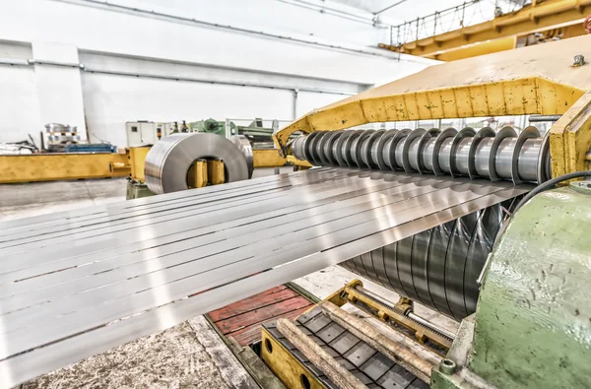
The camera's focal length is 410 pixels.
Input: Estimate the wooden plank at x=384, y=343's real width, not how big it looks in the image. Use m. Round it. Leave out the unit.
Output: 0.10
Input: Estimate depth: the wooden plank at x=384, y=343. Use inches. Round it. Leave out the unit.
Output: 94
